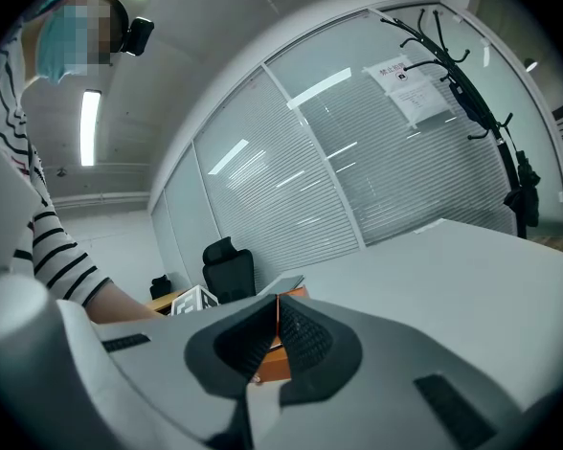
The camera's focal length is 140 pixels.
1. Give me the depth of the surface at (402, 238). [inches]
23.5 in
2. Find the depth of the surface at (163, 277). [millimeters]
2333 mm
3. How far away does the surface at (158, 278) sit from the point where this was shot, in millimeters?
2280 mm
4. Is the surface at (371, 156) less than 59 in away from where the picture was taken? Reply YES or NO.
YES
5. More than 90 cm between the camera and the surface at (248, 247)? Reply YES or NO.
YES
